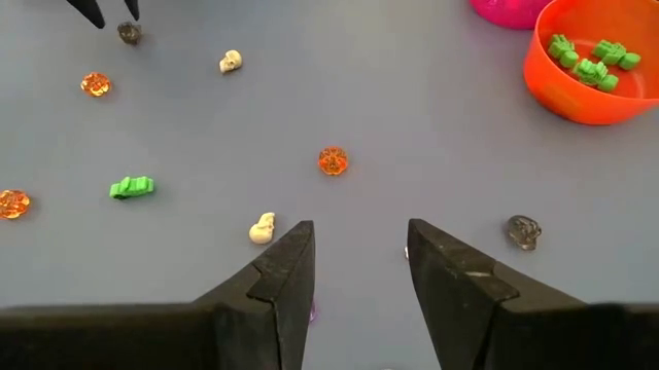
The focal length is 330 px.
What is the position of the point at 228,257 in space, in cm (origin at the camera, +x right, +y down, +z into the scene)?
(-7.2, 5.4, 24.3)

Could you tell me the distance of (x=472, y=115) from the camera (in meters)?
0.283

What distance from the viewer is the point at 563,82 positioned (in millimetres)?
248

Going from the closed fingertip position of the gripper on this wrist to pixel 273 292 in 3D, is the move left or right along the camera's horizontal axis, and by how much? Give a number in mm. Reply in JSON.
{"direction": "left", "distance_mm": 21}

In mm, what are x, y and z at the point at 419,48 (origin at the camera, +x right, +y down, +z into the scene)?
(88, -129, 320)

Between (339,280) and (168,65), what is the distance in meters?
0.267

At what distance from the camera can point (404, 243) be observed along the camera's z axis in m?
0.239

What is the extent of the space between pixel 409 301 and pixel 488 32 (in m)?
0.269

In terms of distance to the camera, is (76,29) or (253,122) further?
(76,29)

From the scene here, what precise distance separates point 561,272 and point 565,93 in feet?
0.444

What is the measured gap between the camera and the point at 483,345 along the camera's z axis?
63 mm

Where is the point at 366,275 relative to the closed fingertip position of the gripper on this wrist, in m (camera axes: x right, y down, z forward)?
(0.016, 0.045, 0.122)

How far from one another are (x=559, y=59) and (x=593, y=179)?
11.6 centimetres

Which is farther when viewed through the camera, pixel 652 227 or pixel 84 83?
pixel 84 83

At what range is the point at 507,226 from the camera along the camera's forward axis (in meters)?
0.240

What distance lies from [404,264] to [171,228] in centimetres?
17.5

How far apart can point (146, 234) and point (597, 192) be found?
13.43 inches

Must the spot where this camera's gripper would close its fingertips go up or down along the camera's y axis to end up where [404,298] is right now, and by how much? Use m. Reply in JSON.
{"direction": "down", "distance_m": 0.059}

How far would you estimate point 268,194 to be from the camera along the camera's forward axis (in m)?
0.262

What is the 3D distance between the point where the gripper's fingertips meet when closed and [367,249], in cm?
13.4

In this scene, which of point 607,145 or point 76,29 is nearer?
point 607,145

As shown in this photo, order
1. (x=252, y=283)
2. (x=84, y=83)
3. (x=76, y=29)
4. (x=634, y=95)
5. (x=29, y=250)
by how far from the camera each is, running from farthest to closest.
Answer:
(x=76, y=29) > (x=84, y=83) > (x=634, y=95) > (x=29, y=250) > (x=252, y=283)

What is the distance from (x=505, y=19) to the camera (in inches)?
12.47

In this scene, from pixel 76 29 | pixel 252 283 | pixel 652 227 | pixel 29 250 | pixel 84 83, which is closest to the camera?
pixel 252 283

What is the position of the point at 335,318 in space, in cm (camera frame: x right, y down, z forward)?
(0.5, 8.9, 22.1)

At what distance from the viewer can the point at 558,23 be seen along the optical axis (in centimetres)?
29.3

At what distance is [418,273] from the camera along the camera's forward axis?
9.5cm
